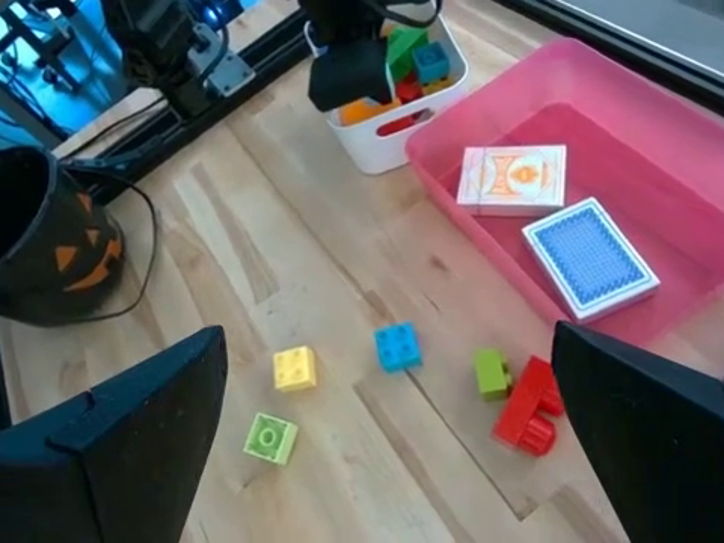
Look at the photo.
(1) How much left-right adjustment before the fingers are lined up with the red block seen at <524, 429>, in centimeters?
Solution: 10cm right
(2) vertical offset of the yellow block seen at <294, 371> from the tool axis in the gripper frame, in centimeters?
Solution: 17cm down
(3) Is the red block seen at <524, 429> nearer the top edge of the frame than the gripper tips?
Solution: no
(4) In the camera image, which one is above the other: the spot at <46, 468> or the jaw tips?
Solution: the jaw tips
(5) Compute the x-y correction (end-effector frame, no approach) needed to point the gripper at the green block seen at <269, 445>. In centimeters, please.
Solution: 8cm left; 22cm down
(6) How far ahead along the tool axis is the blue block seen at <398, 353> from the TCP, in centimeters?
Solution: ~25cm
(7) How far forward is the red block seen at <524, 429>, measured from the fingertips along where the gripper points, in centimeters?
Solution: ~18cm
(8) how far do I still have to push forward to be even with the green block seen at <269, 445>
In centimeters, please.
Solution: ~22cm
